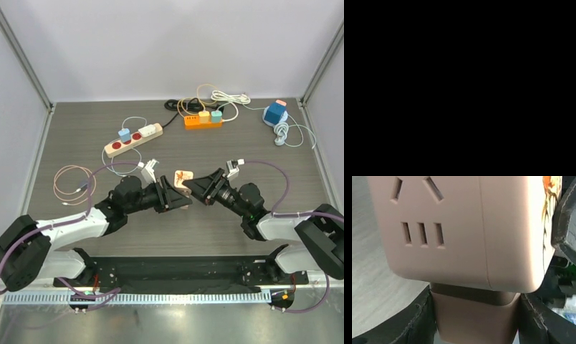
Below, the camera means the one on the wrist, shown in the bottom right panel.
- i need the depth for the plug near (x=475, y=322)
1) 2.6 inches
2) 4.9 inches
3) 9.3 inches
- 2
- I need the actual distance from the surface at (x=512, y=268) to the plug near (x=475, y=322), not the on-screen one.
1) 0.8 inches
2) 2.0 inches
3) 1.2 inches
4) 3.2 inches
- 2
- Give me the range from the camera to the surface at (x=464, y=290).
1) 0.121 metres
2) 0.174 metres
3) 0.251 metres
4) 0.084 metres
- 1
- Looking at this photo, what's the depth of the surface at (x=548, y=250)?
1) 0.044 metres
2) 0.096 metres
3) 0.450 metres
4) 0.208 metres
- 2
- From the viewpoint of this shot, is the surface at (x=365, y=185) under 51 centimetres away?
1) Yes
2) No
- 1
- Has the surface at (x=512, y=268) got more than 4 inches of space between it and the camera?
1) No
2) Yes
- 1
